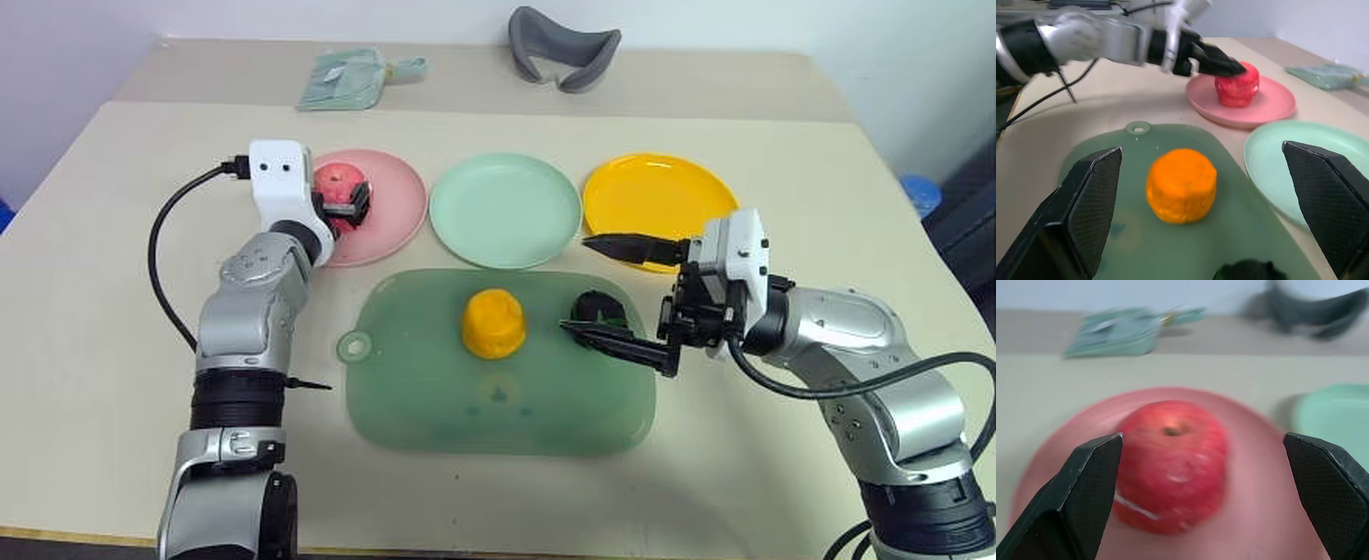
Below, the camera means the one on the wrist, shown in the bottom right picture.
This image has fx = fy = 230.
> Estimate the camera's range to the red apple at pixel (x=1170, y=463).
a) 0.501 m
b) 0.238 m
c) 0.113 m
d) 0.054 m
c)
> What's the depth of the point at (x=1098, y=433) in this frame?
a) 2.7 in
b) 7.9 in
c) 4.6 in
b)
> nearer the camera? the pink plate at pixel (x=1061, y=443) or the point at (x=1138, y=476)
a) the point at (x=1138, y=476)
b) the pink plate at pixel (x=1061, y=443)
a)
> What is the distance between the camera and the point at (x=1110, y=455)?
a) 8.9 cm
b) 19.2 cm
a)
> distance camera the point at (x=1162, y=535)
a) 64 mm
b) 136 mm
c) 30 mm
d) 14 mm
b)
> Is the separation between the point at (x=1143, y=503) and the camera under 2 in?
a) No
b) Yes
a)
